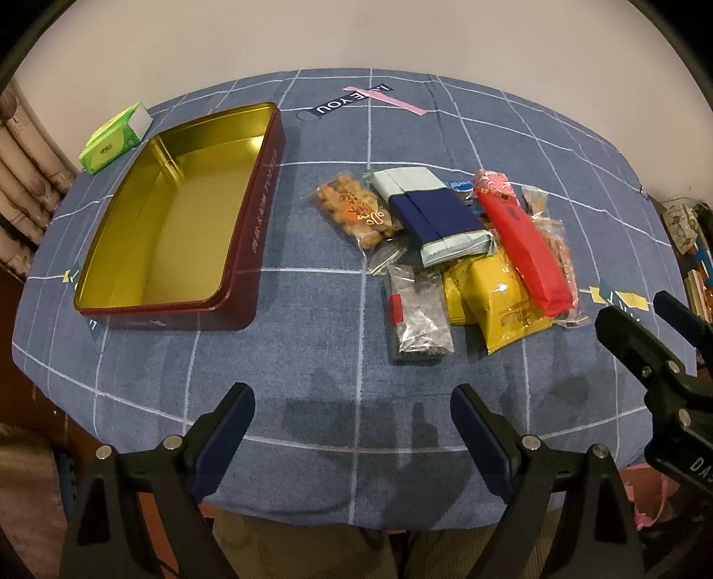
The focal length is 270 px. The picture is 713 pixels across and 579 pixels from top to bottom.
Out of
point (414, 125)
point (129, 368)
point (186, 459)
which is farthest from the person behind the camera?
point (414, 125)

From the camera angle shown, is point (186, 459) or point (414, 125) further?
point (414, 125)

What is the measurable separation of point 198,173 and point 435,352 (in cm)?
30.7

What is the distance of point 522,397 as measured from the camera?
166 millimetres

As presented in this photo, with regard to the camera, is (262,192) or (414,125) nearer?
(262,192)

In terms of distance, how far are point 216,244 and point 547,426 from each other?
313mm

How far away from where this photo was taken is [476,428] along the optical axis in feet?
0.276

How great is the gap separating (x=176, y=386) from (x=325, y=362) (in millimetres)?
120

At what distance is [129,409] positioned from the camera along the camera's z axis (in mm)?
164

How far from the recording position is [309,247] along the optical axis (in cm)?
21.3

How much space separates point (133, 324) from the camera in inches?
6.83

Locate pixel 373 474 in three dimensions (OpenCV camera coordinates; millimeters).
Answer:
(14, 107, 152)

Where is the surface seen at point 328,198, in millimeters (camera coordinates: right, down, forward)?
(-19, -89, 210)

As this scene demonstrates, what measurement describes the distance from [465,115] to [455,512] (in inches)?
17.55

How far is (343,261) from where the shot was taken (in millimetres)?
208

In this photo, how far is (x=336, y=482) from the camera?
5.93 inches

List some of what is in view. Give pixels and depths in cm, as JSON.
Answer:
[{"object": "empty toffee tin", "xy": [250, 232], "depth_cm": 18.0}]

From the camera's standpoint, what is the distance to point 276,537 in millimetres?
130
